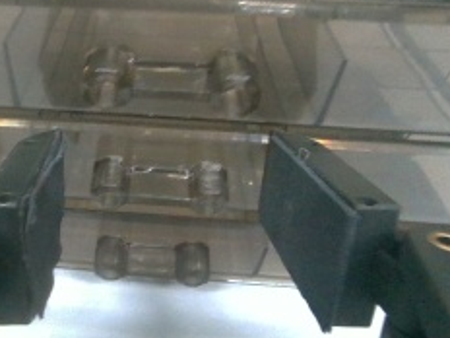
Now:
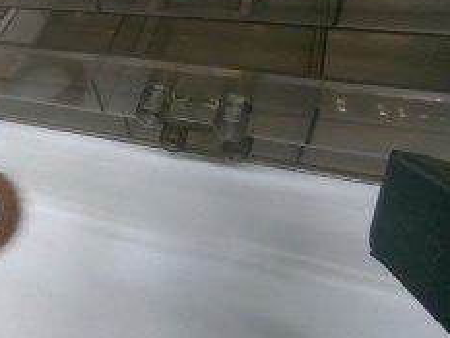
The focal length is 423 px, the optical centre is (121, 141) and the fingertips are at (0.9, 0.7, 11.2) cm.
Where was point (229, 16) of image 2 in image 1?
[213, 115]
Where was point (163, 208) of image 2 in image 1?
out of view
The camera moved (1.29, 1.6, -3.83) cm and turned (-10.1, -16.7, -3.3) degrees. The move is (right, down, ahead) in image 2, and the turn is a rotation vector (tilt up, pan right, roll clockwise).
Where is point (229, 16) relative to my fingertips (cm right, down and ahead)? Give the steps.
In image 1: (213, 115)
Lens distortion: small
Corrected for the turn = (213, 115) rotated by (10.1, 16.7, 3.3) degrees = (364, 40)
Shift in x = 364 - 229 = 135 px
Pixels from centre = 364 - 121 = 243 px
Depth = (focal length * move right - pixels from centre * move ahead) / shift = (423 * 1.29 - 243 * (-3.83)) / 135 = (545.67 - (-930.69)) / 135 = 1476.36 / 135 = 10.9 cm
Right of the camera = (x - centre x) * depth / focal length = (229 - 121) * 10.9 / 423 = 2.8 cm
Down from the camera = (y - centre y) * depth / focal length = (16 - 141) * 10.9 / 423 = -3.2 cm
Offset = (right, down, depth) - fingertips = (2.8, -3.2, 10.9) - (0.9, 0.7, 11.2) = (1.9, -3.9, -0.3) cm
Between the fingers? no
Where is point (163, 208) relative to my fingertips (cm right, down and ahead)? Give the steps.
In image 1: out of view, so can't triangulate
Estimated depth ≈ 17.2 cm
Right of the camera = (x - centre x) * depth / focal length = (163 - 121) * 17.2 / 423 = 1.7 cm
Down from the camera = (y - centre y) * depth / focal length = (208 - 141) * 17.2 / 423 = 2.7 cm
Offset = (right, down, depth) - fingertips = (1.7, 2.7, 17.2) - (0.9, 0.7, 11.2) = (0.8, 2.0, 6.0) cm
Between the fingers? no
